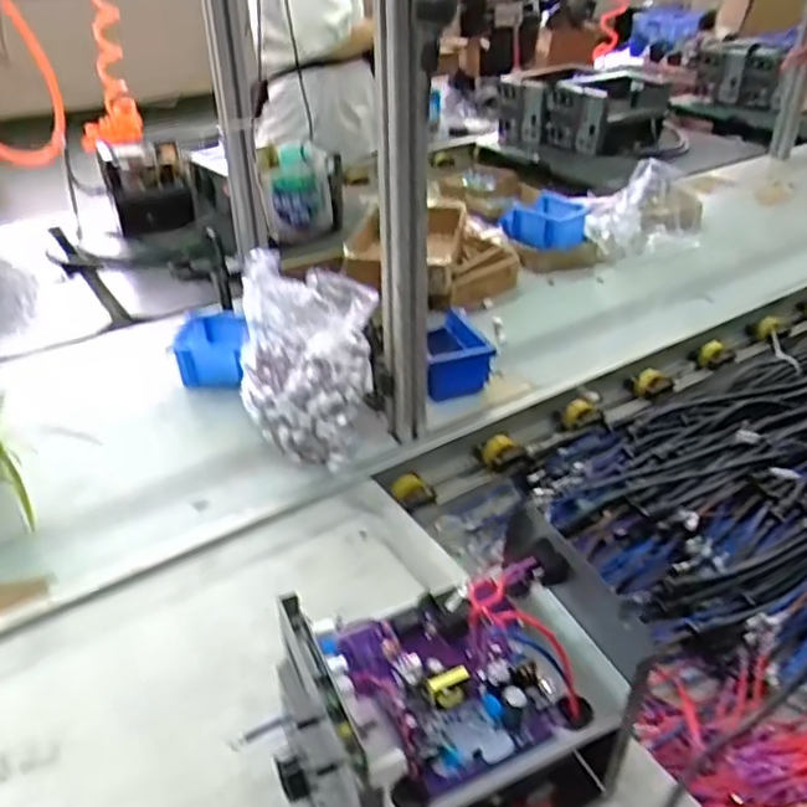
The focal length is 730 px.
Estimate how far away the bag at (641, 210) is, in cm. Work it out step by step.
Endpoints: (581, 203), (702, 203)
Actual size ≈ 22.7 cm
Size in pixels = 702 - 581 = 121 px
Distance from the camera = focal length · actual size / size in pixels = 730 · 22.7 / 121 = 137.0 cm
